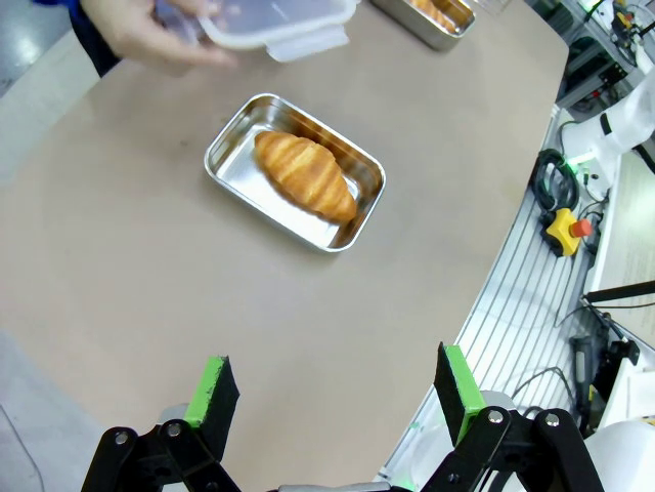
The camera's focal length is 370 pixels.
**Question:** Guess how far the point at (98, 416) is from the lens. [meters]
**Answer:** 0.332

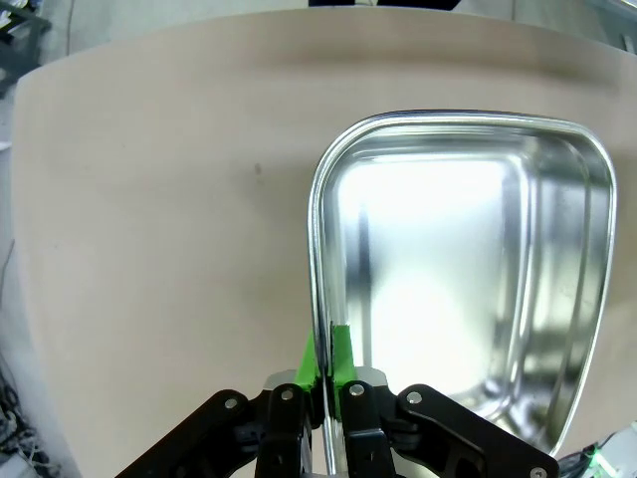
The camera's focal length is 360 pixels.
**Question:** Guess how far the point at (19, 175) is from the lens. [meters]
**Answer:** 0.312

